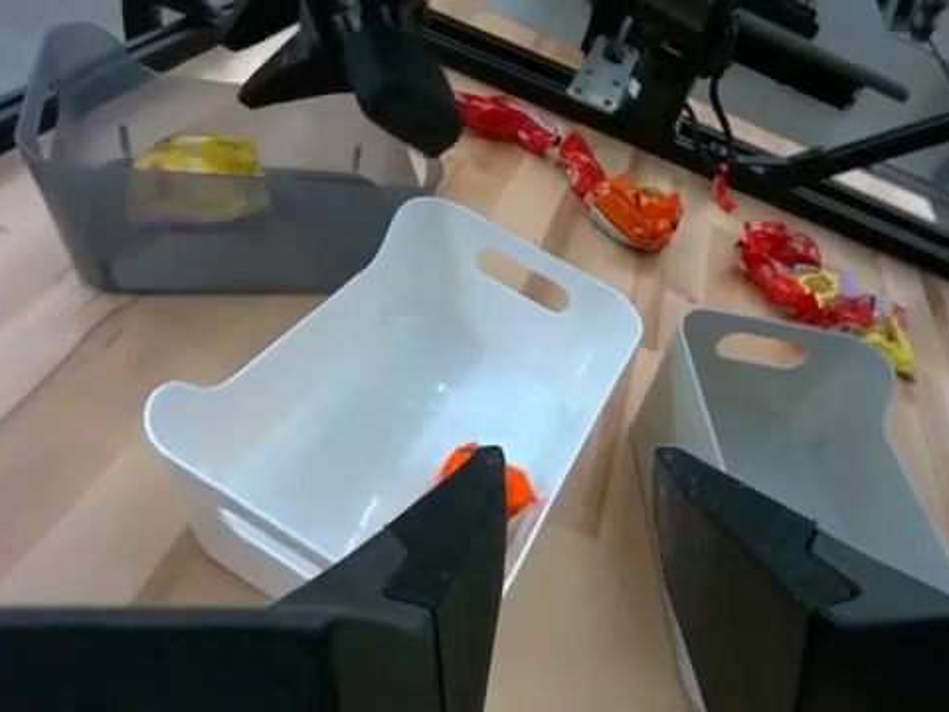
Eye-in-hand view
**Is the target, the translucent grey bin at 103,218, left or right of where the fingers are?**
Left

